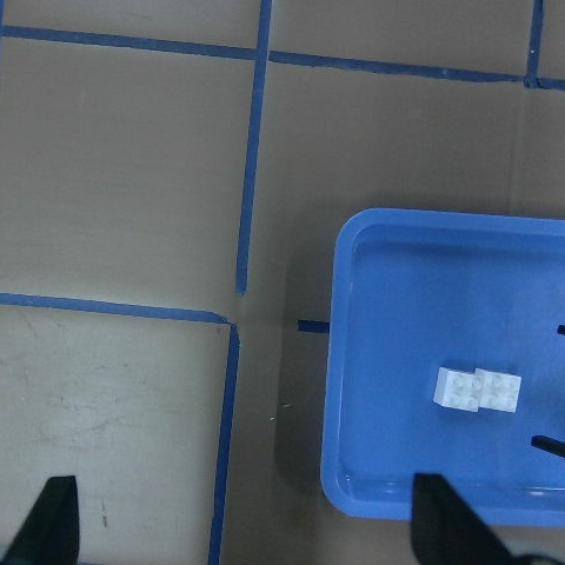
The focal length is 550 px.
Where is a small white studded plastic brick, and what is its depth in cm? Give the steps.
Pixel: (457, 387)
Endpoints: (455, 407), (462, 372)
Size in pixels = √((462 - 455)² + (407 - 372)²) = 36 px
Actual size ≈ 3.1 cm
Depth = focal length × actual size / size in pixels = 550 × 3.1 / 36 = 47.4 cm
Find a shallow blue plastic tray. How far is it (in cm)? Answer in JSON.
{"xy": [439, 288], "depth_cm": 49.6}
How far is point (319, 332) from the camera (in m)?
0.499
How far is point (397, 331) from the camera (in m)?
0.497
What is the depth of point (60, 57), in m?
0.495
